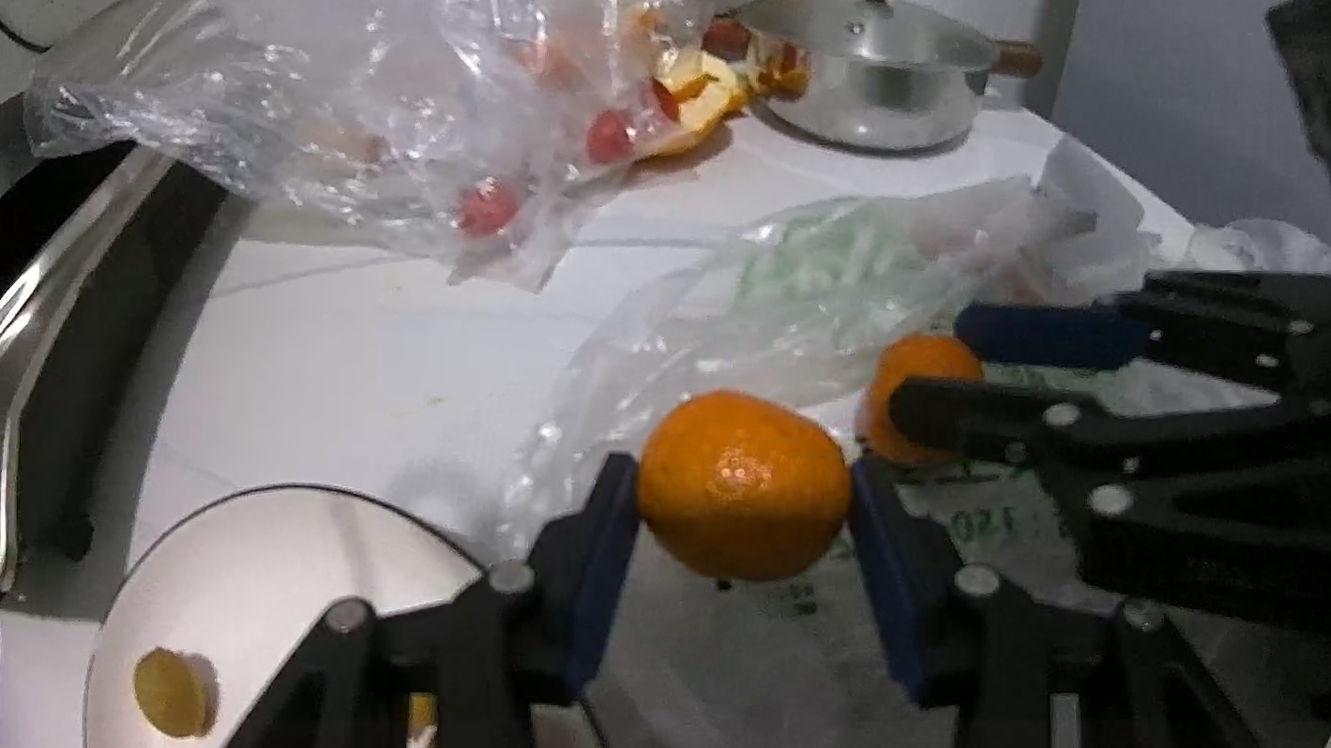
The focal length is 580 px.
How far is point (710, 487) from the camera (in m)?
0.101
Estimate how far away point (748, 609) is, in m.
0.137
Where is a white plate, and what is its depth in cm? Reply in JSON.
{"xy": [340, 541], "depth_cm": 11.5}
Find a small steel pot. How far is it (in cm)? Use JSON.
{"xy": [861, 71], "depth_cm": 28.4}
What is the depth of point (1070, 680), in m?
0.061
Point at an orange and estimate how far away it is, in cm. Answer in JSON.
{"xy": [741, 482], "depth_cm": 10.1}
